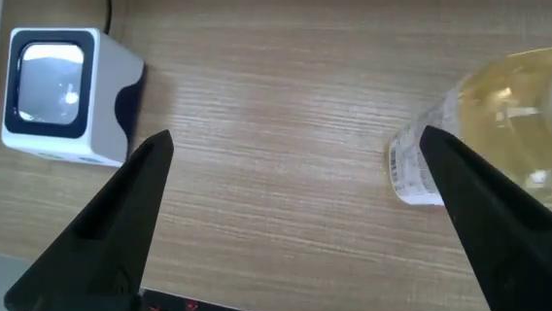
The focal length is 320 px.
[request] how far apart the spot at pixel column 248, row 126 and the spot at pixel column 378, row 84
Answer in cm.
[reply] 12.8
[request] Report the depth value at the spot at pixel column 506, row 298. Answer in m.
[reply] 0.078
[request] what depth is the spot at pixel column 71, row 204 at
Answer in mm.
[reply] 315
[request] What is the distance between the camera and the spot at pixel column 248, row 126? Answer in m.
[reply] 0.305
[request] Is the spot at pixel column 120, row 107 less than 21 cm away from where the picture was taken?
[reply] No.
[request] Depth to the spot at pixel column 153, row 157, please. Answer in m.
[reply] 0.107
